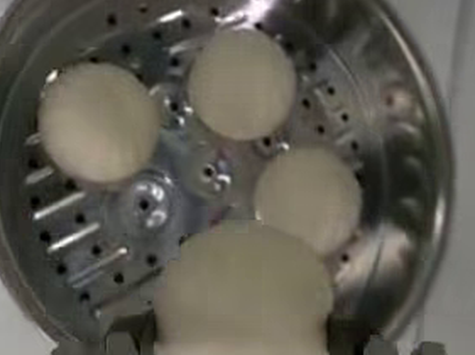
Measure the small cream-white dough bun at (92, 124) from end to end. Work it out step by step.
Physical size ≈ 7.2 cm
Edge pixels: (39, 124), (159, 124)
Size in pixels = 159 − 39 = 120 px
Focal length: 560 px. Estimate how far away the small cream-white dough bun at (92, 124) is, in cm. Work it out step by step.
Distance = focal length × physical size ÷ size in pixels = 560 × 7.2 ÷ 120 = 33.6 cm
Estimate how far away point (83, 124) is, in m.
0.324
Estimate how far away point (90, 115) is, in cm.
32.4
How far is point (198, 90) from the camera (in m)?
0.366
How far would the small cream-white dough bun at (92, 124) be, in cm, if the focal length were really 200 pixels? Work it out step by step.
Distance = focal length × physical size ÷ size in pixels = 200 × 7.2 ÷ 120 = 12.0 cm
